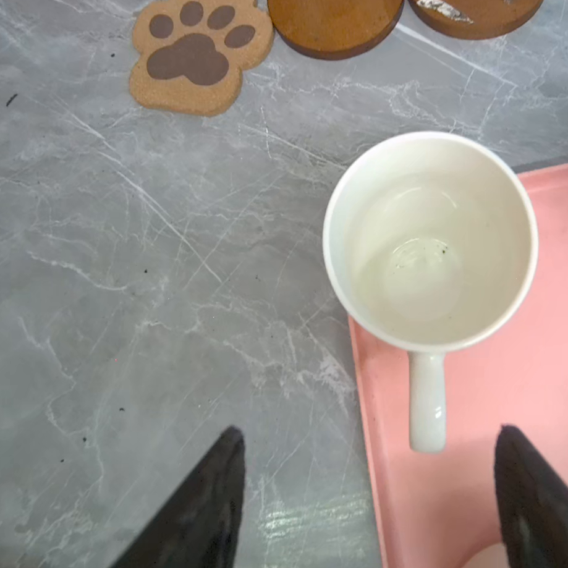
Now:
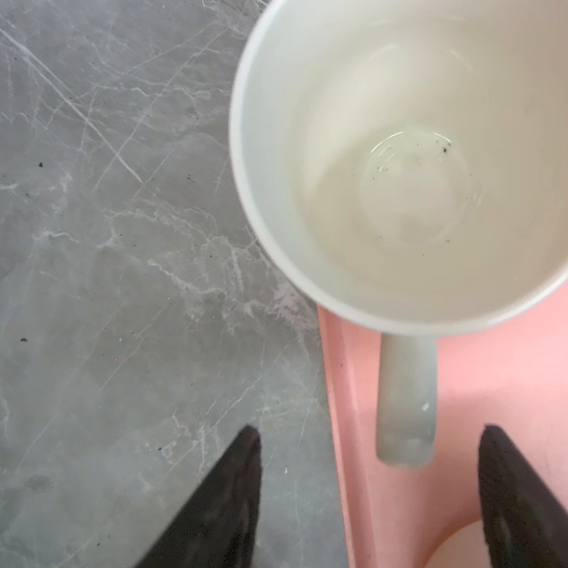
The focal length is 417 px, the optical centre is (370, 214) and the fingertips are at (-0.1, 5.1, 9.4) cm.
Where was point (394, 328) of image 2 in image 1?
[418, 349]
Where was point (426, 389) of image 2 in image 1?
[439, 393]
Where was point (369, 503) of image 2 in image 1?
[400, 539]
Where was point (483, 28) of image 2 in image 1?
[459, 181]
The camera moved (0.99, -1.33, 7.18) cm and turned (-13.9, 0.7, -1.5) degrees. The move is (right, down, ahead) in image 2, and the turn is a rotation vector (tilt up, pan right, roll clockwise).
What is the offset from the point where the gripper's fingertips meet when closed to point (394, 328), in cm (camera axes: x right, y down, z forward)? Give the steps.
In image 1: (418, 349)
Lens distortion: small, but non-square pixels can throw off triangulation
Depth ≈ 8.2 cm
Right of the camera ≈ 0.5 cm
Down from the camera ≈ 2.1 cm
Offset = (right, down, depth) - fingertips = (0.5, 2.1, 8.2) - (-0.1, 5.1, 9.4) = (0.6, -3.0, -1.2) cm
Is that point where the fingertips would close? no
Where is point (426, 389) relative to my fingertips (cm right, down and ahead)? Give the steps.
In image 1: (439, 393)
Lens distortion: small
Corrected for the turn = (439, 393) rotated by (13.9, -0.7, 1.5) degrees = (426, 284)
Disparity in y = 284 - 389 = -105 px
Pixels from centre = 284 - 214 = 70 px
Depth = (focal length × move down - pixels from centre × move ahead) / disparity = (417 × (-1.33) - 70 × 7.18) / (-105) = (-554.61 - 502.6) / (-105) = -1057.21 / (-105) = 10.1 cm
Right of the camera ≈ 1.4 cm
Down from the camera ≈ 4.0 cm
Offset = (right, down, depth) - fingertips = (1.4, 4.0, 10.1) - (-0.1, 5.1, 9.4) = (1.5, -1.1, 0.7) cm
Is that point where the fingertips would close? maybe
